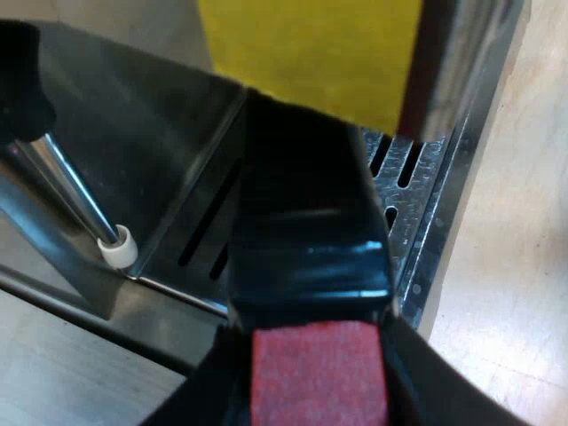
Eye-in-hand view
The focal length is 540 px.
the surface at <368, 80> camera distance: 61mm
closest between the handle located at <306, 222> and the yellow tape located at <311, 53>: the yellow tape
the wooden worktop located at <515, 222> distance from viewpoint: 315mm
dist the surface at <464, 143> to the handle located at <306, 222>: 215mm
nearer item, the surface at <543, 177> vs the surface at <464, 143>: the surface at <464, 143>
closest between the surface at <10, 368> and the surface at <32, 98>: the surface at <32, 98>
the surface at <176, 194> depth from viewpoint: 255mm
